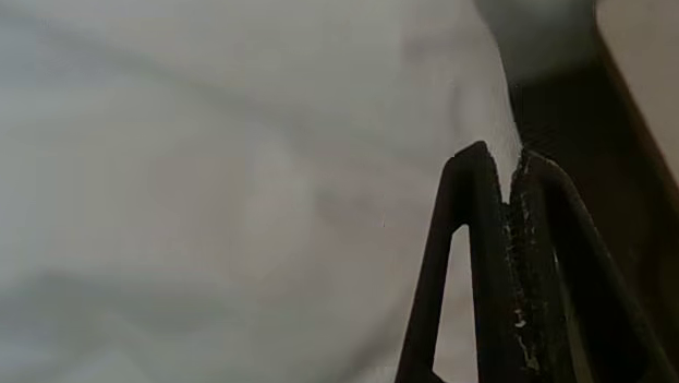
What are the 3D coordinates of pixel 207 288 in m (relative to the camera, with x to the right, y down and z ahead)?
(-0.059, 0.045, 0.335)

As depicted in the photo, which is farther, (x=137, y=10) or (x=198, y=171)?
(x=198, y=171)

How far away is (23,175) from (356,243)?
0.468 ft

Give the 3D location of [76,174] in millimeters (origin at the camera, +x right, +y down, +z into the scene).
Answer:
(-109, -7, 319)

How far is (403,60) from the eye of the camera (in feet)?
1.022

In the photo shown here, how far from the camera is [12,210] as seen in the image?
322 millimetres

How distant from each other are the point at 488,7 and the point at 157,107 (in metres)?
0.205

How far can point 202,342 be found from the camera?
1.123ft

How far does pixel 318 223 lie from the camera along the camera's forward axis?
1.081ft

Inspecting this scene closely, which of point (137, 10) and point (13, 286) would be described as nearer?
point (137, 10)

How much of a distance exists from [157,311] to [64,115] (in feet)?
0.320

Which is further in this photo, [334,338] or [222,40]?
[334,338]

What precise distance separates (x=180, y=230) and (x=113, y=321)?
0.055 m

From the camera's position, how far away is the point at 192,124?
320 mm

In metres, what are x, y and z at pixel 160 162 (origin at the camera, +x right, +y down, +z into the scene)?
(-0.076, -0.013, 0.323)

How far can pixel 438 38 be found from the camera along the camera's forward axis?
0.315 m

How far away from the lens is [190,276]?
0.336m

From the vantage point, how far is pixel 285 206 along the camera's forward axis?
1.079 ft

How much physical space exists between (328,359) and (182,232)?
9.1 cm

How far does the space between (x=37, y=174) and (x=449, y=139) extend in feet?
0.588

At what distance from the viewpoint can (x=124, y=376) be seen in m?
0.358
